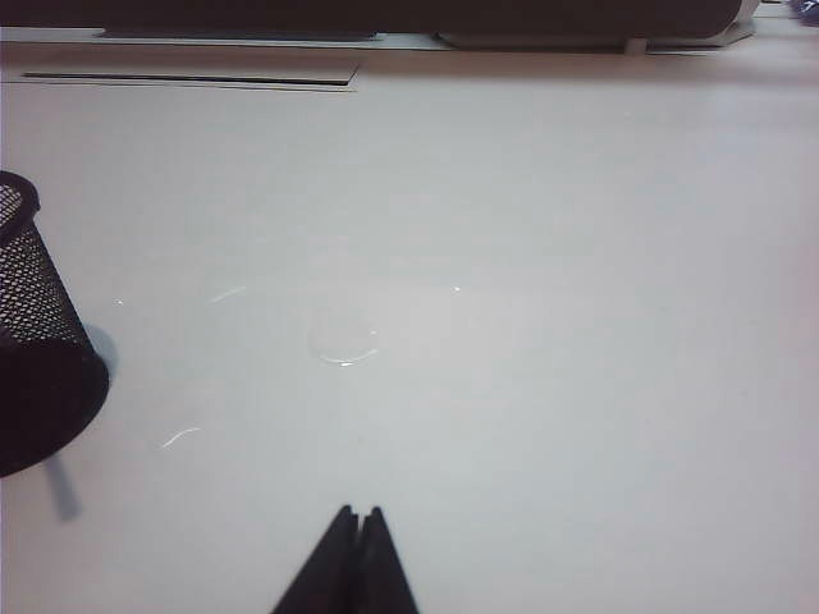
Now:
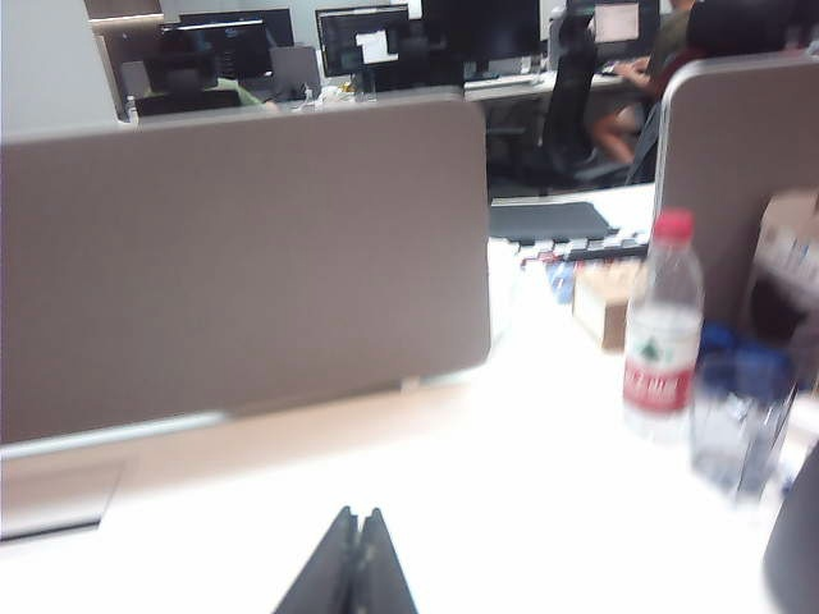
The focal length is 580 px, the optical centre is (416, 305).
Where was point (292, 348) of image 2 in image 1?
out of view
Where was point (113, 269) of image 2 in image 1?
out of view
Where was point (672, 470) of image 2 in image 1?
out of view
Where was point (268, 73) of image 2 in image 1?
out of view
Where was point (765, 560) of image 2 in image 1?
out of view
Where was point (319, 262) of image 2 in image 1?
out of view
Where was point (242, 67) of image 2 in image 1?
out of view
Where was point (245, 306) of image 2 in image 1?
out of view
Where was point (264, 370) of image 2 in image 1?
out of view
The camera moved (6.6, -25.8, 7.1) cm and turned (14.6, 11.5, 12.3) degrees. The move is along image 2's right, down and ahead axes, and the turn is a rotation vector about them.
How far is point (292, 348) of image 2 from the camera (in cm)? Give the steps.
In image 1: out of view, so can't triangulate
Estimated depth ≈ 66.7 cm
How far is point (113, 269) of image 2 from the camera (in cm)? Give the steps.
In image 1: out of view, so can't triangulate
Estimated depth ≈ 58.7 cm
